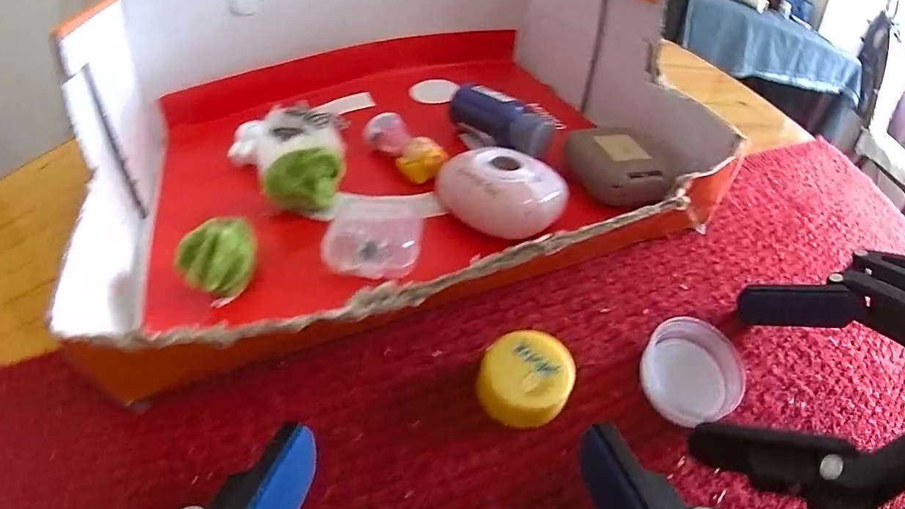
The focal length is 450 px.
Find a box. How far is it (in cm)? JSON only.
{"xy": [341, 24], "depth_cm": 24.1}
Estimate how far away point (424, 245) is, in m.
0.177
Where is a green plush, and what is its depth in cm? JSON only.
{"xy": [216, 255], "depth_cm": 13.8}
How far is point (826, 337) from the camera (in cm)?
16.0
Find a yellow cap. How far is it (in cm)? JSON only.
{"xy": [528, 370], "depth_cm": 13.5}
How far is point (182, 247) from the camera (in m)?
0.141
